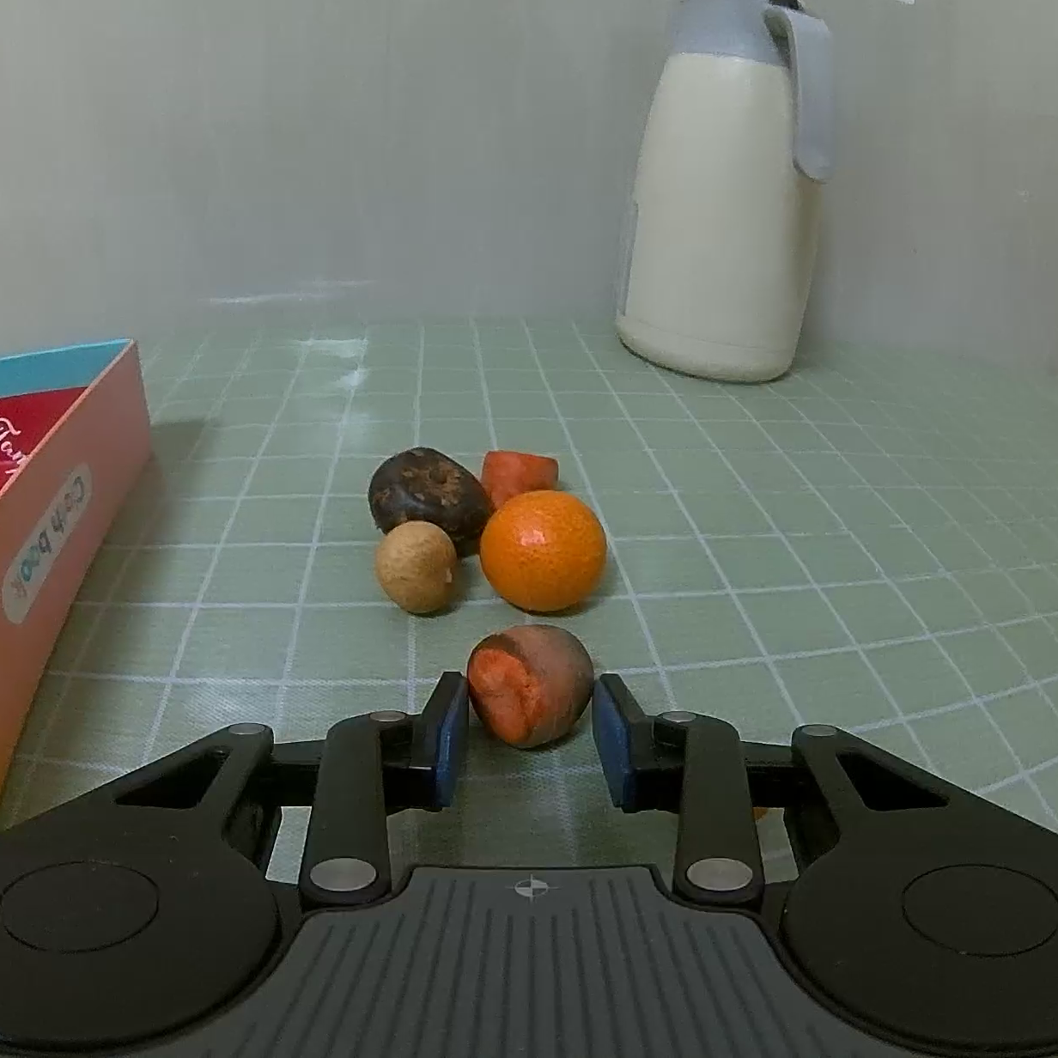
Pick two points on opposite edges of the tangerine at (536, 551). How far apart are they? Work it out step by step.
True span ≈ 3.8 cm
Edges: (480, 551), (606, 551)
Apparent span = 606 − 480 = 126 px
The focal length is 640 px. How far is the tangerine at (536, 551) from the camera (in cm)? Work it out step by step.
Depth = focal length × true span / apparent span = 640 × 3.8 / 126 = 19.3 cm
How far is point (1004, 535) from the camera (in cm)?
26.7
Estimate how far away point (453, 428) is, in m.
0.31
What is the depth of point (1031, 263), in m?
0.48
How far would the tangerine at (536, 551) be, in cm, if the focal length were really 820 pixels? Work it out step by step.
Depth = focal length × true span / apparent span = 820 × 3.8 / 126 = 24.7 cm
